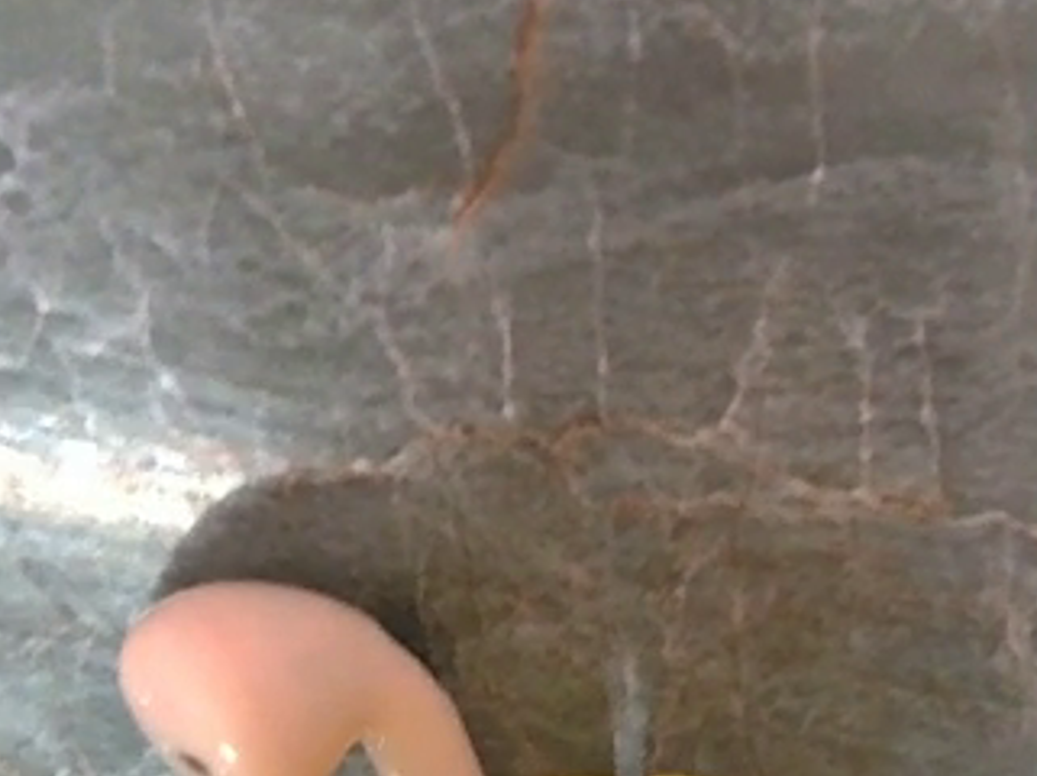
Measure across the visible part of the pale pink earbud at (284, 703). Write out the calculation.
Real span ≈ 2.2 cm
Opposite edges: (124, 691), (456, 717)
Span in the image = √((456 - 124)² + (717 - 691)²) = 333 px
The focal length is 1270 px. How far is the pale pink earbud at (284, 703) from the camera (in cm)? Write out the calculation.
Distance from the camera = focal length × real span / span in the image = 1270 × 2.2 / 333 = 8.4 cm
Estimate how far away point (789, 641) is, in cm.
8.7
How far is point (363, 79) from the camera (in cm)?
7.1
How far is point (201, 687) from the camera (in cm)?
7.8
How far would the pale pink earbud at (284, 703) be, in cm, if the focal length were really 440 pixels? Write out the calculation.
Distance from the camera = focal length × real span / span in the image = 440 × 2.2 / 333 = 2.9 cm
